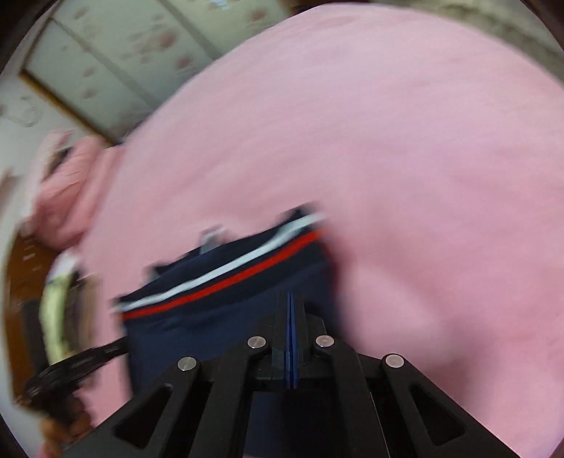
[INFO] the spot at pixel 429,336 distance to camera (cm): 13.2
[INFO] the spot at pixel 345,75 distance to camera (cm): 32.1
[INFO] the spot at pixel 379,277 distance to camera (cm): 17.7
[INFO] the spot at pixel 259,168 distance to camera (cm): 31.5
